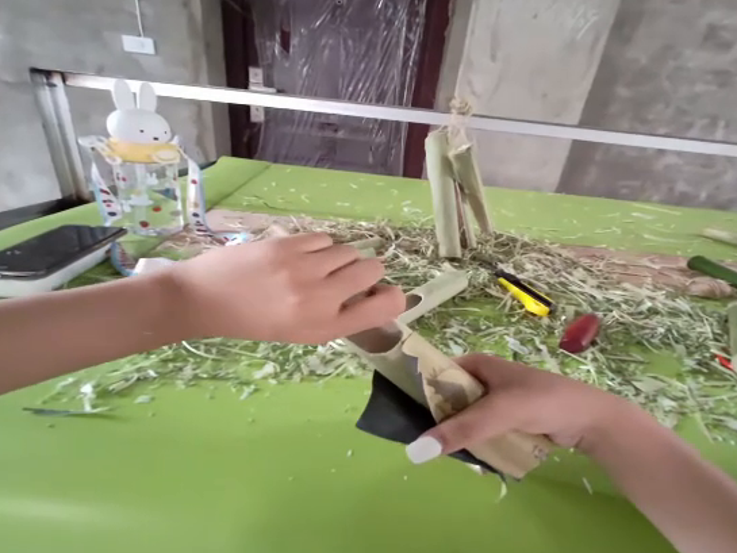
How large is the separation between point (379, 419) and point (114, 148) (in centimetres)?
58.1

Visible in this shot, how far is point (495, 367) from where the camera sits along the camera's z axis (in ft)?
0.843

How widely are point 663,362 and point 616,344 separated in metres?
0.047

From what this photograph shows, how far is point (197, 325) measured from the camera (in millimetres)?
223

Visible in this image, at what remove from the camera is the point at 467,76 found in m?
1.557

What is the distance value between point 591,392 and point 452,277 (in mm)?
290

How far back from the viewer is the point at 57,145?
810mm

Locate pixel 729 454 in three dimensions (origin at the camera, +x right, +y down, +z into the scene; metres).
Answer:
(0.264, 0.174, 0.297)

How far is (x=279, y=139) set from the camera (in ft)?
7.227

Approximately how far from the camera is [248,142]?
2261 millimetres

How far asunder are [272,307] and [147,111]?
55.1 centimetres

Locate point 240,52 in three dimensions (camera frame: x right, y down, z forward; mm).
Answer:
(-573, -1355, 1948)

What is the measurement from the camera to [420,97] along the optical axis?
74.24 inches

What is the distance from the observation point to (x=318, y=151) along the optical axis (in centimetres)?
222.4

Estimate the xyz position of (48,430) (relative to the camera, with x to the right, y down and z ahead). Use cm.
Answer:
(-19.9, 12.8, 31.3)

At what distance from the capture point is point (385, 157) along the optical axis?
2158 mm
